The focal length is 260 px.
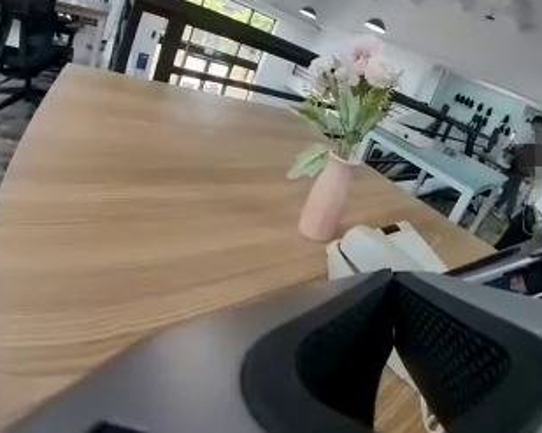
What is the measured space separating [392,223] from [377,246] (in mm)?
271

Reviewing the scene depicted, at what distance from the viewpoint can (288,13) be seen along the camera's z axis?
17.979 feet

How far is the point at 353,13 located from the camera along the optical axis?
193.22 inches

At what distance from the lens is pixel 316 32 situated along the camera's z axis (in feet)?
17.93

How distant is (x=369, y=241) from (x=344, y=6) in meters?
6.94

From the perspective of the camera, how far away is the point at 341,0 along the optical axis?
15.938ft

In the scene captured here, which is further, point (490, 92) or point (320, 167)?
point (490, 92)

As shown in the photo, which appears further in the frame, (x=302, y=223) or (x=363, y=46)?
(x=302, y=223)

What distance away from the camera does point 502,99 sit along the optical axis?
358.6cm

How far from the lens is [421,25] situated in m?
4.11

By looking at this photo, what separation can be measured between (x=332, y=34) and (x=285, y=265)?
671.3cm

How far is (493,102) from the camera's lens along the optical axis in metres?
3.75

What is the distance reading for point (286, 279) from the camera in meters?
0.32

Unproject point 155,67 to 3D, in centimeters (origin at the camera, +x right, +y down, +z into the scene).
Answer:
(-45.4, -49.5, 90.6)

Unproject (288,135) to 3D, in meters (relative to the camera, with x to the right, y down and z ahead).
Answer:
(0.043, -0.236, 0.780)

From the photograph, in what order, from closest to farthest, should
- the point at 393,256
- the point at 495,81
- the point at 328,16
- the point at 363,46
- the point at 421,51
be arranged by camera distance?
the point at 393,256 < the point at 363,46 < the point at 495,81 < the point at 421,51 < the point at 328,16

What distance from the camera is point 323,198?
36.6 centimetres

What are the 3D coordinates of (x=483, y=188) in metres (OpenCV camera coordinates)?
(1.101, -0.096, 1.101)

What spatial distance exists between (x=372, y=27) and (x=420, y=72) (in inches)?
60.70

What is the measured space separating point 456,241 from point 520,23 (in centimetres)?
572.0

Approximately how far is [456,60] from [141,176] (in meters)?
6.07

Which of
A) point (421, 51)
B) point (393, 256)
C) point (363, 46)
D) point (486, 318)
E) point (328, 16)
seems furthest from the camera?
point (328, 16)

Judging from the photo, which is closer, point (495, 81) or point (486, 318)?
point (486, 318)
